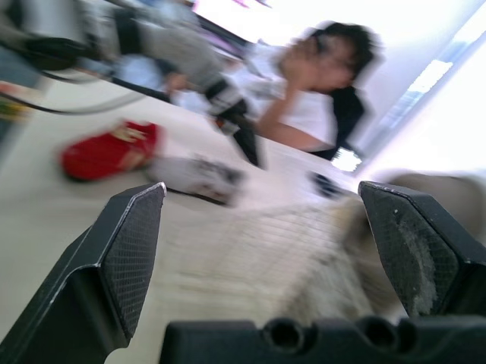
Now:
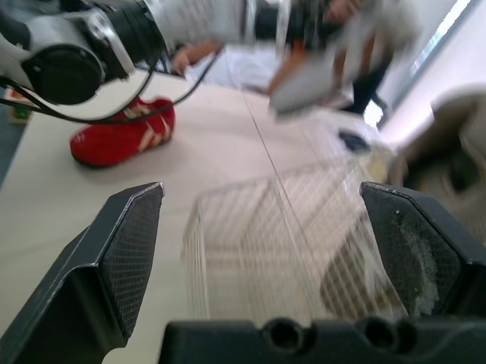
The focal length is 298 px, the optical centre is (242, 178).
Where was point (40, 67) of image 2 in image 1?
moved
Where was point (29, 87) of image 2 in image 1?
moved
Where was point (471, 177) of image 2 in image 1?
hidden
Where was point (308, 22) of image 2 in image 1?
moved
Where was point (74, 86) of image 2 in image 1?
moved
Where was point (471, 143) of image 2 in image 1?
hidden
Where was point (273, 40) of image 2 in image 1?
moved
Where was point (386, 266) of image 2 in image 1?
on the gripper
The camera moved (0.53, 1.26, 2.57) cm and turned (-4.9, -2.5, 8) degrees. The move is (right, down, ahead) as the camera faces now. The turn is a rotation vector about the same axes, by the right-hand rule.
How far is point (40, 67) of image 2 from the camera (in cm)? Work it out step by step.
Same point in image 1: it moved, so can't triangulate
Depth by eye ~ 24.8 cm
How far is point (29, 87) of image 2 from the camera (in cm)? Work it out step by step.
Same point in image 1: it moved, so can't triangulate
Depth by eye ~ 25.9 cm
